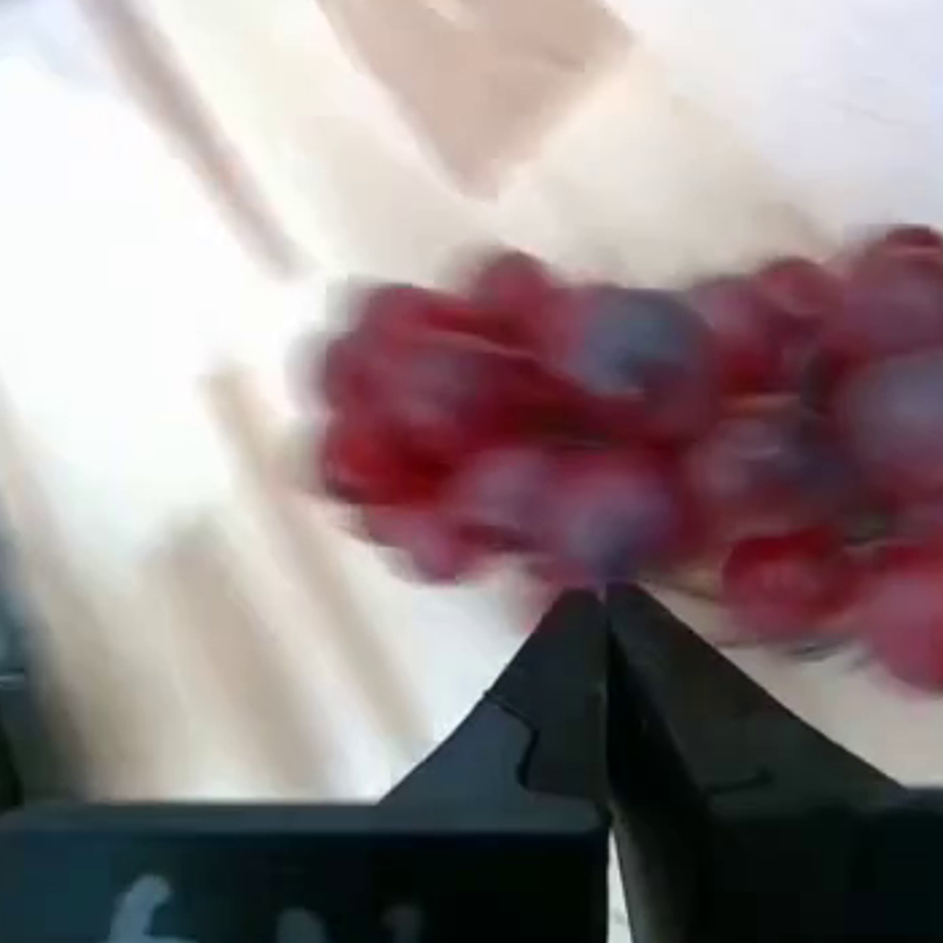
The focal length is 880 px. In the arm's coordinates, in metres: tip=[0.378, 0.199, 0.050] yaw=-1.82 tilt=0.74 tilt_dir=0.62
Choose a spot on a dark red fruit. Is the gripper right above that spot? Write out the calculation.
Dark red fruit: at (925, 623)
Where the gripper would land: (735, 617)
Error right in the image ≈ 0.035 m
Error up in the image ≈ 0.002 m
Image right, in the arm's axes = (cos(yaw), sin(yaw)) = (cos(-1.82), sin(-1.82)) = (-0.247, -0.969)
Image up, in the arm's axes = (-sin(yaw), cos(yaw)) = (0.969, -0.247)
Move = error right × image right + error up × image up = 0.035 × (-0.247, -0.969) + 0.002 × (0.969, -0.247) = (-0.007, -0.034) m
Target = tip + move = (0.378, 0.199) + (-0.007, -0.034) = (0.371, 0.165) m
Length of the move = √((-0.007)² + (-0.034)²) = 0.035 m
Lined up (within 0.02 m)? 0.035 ≥ 0.02, so no
